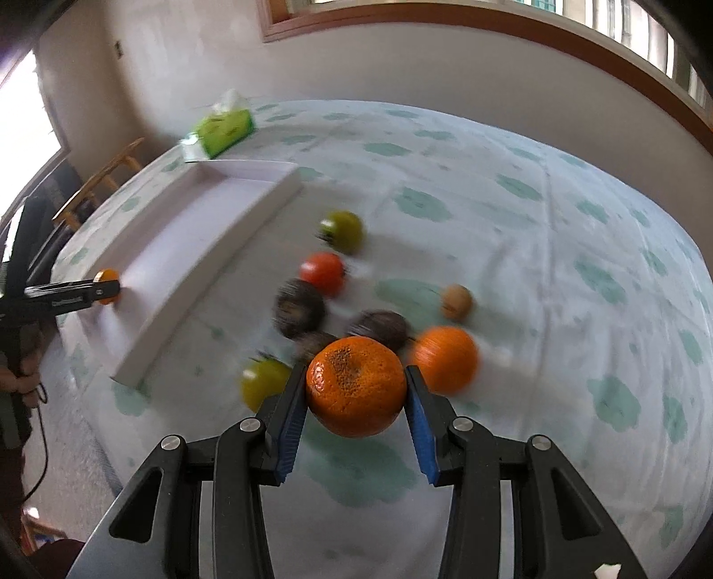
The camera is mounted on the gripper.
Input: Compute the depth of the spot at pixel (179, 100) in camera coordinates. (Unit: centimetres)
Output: 106.5 cm
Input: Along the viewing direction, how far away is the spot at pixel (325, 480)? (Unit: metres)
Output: 0.133 m
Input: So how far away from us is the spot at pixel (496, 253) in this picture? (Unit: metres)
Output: 0.216 m
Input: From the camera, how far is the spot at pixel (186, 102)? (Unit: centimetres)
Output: 105.6 cm
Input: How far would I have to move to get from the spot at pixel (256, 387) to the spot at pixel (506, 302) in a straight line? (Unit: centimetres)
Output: 18.2 cm
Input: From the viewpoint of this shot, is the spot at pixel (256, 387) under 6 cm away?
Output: nope
